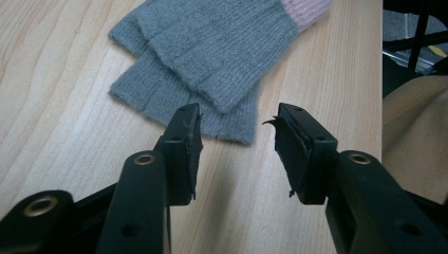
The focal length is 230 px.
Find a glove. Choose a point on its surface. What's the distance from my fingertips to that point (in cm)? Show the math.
Where the fingertips would meet: pixel (234, 117), depth ~ 10.8 cm
Glove: pixel (150, 87), depth ~ 15.2 cm
Forward = object depth - fingertip depth = 15.2 - 10.8 = 4.4 cm
Right of the fingertips ~ -5.4 cm
Down from the fingertips ~ -2.2 cm
Straight-line distance = sqrt(forward**2 + right**2 + down**2) = sqrt(4.4**2 + (-5.4)**2 + (-2.2)**2) = 7.3 cm
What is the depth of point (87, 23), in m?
0.165
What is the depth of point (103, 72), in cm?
15.3
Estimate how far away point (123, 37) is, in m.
0.161
